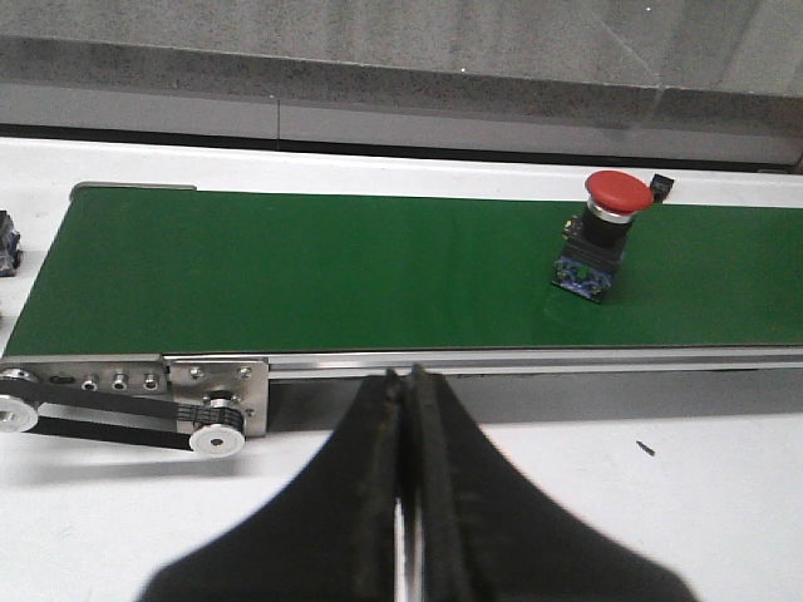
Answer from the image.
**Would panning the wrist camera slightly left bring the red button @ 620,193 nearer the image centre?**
no

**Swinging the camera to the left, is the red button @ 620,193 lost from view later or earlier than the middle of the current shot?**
earlier

